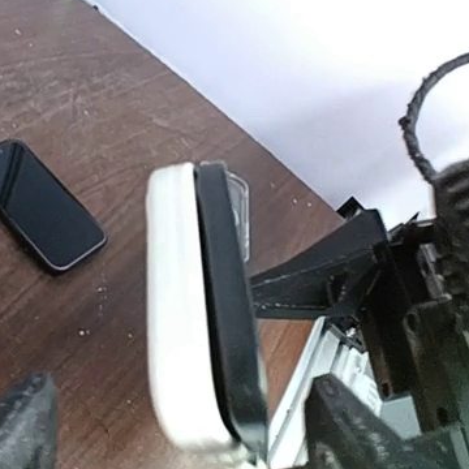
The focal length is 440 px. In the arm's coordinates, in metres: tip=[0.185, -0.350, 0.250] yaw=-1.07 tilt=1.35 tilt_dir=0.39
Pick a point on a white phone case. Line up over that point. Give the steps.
White phone case: pixel (176, 302)
Where the gripper would land: (182, 399)
Offset right in the picture ≈ -0.013 m
Offset up in the picture ≈ 0.012 m
Picture right, in the arm's axes = (cos(yaw), sin(yaw)) = (cos(-1.07), sin(-1.07)) = (0.480, -0.877)
Picture up, in the arm's axes = (-sin(yaw), cos(yaw)) = (0.877, 0.480)
Move = offset right × picture right + offset up × picture up = -0.013 × (0.480, -0.877) + 0.012 × (0.877, 0.480) = (0.004, 0.017) m
Goal = tip + move = (0.185, -0.350) + (0.004, 0.017) = (0.189, -0.333) m
Distance to move = √(0.004² + 0.017²) = 0.017 m
Lined up to begin with (within 0.02 m)? 0.017 < 0.02, so yes
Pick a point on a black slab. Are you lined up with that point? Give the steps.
Black slab: pixel (228, 302)
Where the gripper would land: (182, 399)
Offset right in the picture ≈ -0.004 m
Offset up in the picture ≈ 0.011 m
Picture right, in the arm's axes = (cos(yaw), sin(yaw)) = (cos(-1.07), sin(-1.07)) = (0.480, -0.877)
Picture up, in the arm's axes = (-sin(yaw), cos(yaw)) = (0.877, 0.480)
Move = offset right × picture right + offset up × picture up = -0.004 × (0.480, -0.877) + 0.011 × (0.877, 0.480) = (0.008, 0.009) m
Goal = tip + move = (0.185, -0.350) + (0.008, 0.009) = (0.193, -0.341) m
Distance to move = √(0.008² + 0.009²) = 0.012 m
Lined up (within 0.02 m)? 0.012 < 0.02, so yes
